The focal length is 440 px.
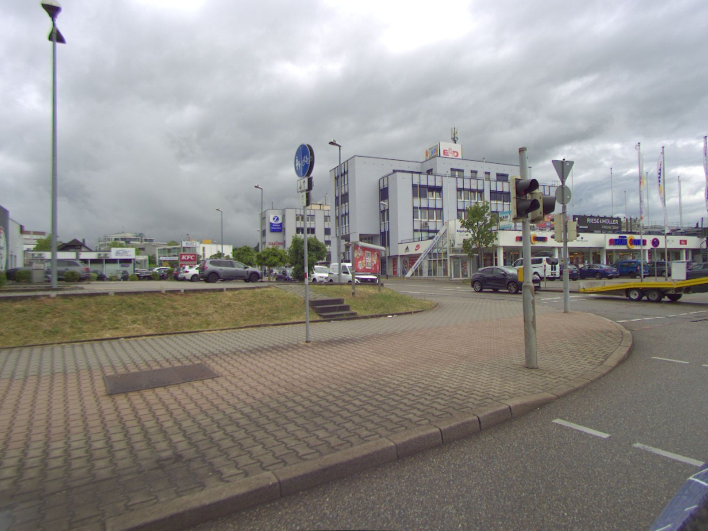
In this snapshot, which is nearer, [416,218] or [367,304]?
[367,304]

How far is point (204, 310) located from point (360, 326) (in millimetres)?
3623

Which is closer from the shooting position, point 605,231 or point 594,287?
point 594,287

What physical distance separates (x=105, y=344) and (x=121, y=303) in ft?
6.79

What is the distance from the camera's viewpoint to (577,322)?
10287 mm

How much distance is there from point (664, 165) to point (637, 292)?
2041 cm

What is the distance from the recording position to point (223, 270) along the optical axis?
30.3 m

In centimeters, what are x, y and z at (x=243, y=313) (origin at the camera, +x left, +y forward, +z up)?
(260, 1035, -109)

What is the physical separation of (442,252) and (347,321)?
3540 cm

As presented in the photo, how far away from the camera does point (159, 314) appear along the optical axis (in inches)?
374

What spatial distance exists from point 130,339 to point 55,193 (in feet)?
22.4

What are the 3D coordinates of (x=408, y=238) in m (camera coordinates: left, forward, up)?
(-7.33, 59.23, 3.57)

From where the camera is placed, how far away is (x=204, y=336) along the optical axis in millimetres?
8436

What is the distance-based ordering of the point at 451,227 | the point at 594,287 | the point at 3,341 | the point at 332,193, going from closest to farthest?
the point at 3,341 → the point at 594,287 → the point at 451,227 → the point at 332,193

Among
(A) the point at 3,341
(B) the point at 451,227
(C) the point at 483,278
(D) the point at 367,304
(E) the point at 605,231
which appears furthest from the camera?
(E) the point at 605,231

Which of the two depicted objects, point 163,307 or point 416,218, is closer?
point 163,307

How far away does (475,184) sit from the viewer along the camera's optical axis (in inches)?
2530

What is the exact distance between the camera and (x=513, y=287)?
24220 millimetres

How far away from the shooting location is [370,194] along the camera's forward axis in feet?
205

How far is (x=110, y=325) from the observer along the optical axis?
887 centimetres

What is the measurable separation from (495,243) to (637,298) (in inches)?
737

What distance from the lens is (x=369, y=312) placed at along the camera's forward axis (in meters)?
11.7

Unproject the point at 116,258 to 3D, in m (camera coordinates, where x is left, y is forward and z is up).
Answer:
(33.95, 62.50, 1.01)
